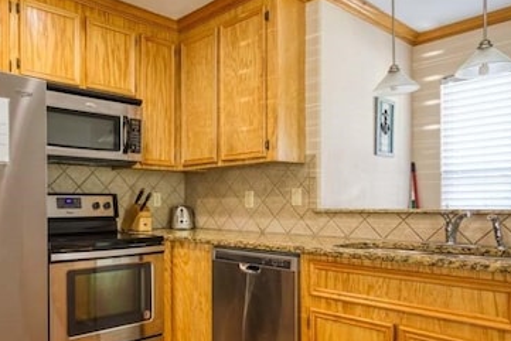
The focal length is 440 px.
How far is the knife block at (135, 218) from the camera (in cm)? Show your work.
Edge pixels: (121, 223), (152, 223)
Real span: about 23.1 cm
Span in pixels = 152 - 121 = 31 px
Depth = focal length * real span / span in pixels = 440 * 23.1 / 31 = 327.9 cm
